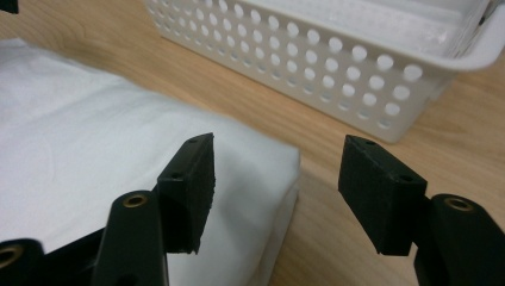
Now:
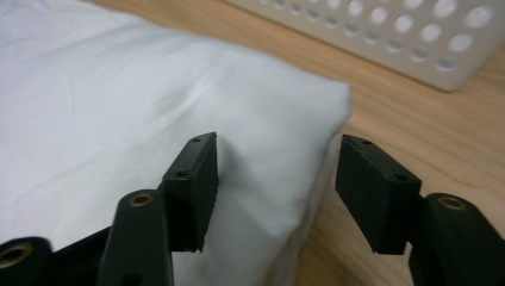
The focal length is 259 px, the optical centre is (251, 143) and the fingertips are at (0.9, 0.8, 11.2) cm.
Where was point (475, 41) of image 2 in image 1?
[402, 109]
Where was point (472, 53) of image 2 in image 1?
[402, 117]
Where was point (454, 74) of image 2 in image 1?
[392, 131]
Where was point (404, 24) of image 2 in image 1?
[348, 90]
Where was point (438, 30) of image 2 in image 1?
[374, 98]
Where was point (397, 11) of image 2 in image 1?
[341, 80]
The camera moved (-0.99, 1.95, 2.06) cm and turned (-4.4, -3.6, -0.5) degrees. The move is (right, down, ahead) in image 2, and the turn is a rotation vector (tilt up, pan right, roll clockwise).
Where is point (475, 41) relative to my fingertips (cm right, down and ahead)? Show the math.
Same point in image 1: (402, 109)
Lens distortion: small
With the camera's turn undone = (402, 109) rotated by (4.4, 3.6, 0.5) degrees = (427, 88)
Parallax in x = 427 - 475 = -48 px
Pixels from centre = 427 - 251 = 176 px
Depth = (focal length · move right - pixels from centre · move ahead) / parallax = (259 · (-0.99) - 176 · 2.06) / (-48) = (-256.41 - 362.56) / (-48) = -618.97 / (-48) = 12.9 cm
Right of the camera ≈ 11.3 cm
Down from the camera ≈ -5.2 cm
Offset = (right, down, depth) - fingertips = (11.3, -5.2, 12.9) - (0.9, 0.8, 11.2) = (10.4, -6.0, 1.7) cm
Between the fingers? no
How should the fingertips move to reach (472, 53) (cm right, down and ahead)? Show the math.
Same point in image 1: (402, 117)
Lens distortion: small
With the camera's turn undone = (402, 117) rotated by (4.4, 3.6, 0.5) degrees = (427, 97)
Parallax in x = 427 - 472 = -45 px
Pixels from centre = 427 - 251 = 176 px
Depth = (focal length · move right - pixels from centre · move ahead) / parallax = (259 · (-0.99) - 176 · 2.06) / (-45) = (-256.41 - 362.56) / (-45) = -618.97 / (-45) = 13.8 cm
Right of the camera ≈ 11.9 cm
Down from the camera ≈ -4.9 cm
Offset = (right, down, depth) - fingertips = (11.9, -4.9, 13.8) - (0.9, 0.8, 11.2) = (11.0, -5.7, 2.6) cm
Between the fingers? no
